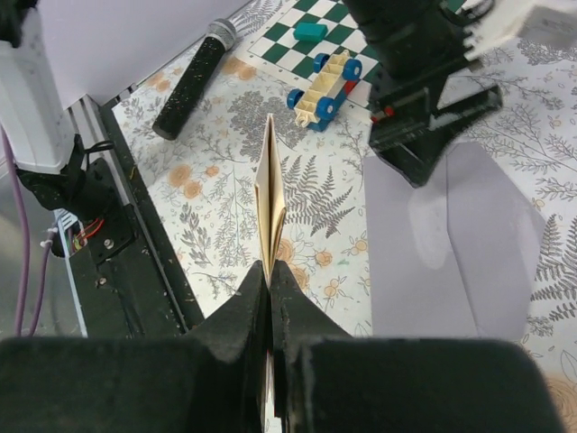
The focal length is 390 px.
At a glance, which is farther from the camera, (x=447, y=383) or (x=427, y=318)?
(x=427, y=318)

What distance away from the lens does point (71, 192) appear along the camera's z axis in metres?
0.52

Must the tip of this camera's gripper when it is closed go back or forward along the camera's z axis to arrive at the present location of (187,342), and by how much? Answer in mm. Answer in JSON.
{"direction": "back", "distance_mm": 115}

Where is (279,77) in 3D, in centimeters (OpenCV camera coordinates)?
(-1.4, -21.4, 60.2)

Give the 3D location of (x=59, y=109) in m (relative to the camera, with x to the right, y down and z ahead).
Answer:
(-0.258, -0.120, 0.426)

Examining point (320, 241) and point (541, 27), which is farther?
point (320, 241)

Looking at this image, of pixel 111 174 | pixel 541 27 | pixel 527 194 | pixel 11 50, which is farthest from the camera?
pixel 111 174

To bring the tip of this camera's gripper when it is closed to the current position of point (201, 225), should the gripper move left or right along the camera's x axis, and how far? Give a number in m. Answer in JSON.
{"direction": "left", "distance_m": 0.110}

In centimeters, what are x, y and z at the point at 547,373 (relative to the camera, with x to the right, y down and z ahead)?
(21.5, 13.0, 32.9)

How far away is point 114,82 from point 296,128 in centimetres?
46.9

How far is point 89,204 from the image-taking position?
554 millimetres

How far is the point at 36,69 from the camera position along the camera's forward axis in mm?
358

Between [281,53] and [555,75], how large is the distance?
373mm

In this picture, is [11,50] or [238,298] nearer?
[238,298]

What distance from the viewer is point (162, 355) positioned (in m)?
0.03

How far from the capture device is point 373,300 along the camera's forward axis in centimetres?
40.2

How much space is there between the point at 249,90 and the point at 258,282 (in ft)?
1.78

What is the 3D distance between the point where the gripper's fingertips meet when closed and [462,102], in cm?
22.7

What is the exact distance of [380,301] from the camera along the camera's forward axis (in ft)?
1.31

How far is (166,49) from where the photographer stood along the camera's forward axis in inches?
31.06

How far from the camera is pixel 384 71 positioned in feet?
1.14

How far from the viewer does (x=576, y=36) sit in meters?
0.27

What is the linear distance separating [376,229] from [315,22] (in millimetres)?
387

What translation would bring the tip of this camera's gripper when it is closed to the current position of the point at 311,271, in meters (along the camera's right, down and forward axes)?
(0.032, 0.042, 0.289)

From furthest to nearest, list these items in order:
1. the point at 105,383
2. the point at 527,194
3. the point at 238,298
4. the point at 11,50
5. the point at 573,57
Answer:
the point at 573,57
the point at 527,194
the point at 11,50
the point at 238,298
the point at 105,383

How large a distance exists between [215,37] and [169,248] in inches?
14.27

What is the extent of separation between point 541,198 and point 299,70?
0.37 metres
